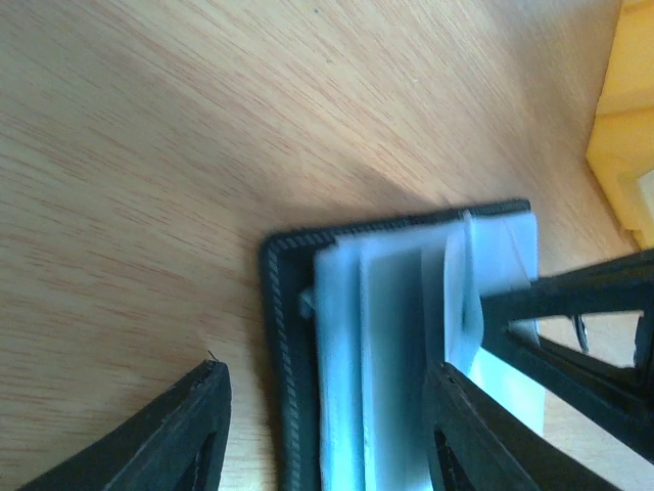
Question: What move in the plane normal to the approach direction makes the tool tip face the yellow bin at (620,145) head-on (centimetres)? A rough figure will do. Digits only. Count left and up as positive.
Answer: [-18, 2]

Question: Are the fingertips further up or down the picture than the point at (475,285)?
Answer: down

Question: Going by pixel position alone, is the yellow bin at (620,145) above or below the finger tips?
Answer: above

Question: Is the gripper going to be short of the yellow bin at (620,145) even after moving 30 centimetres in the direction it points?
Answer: no

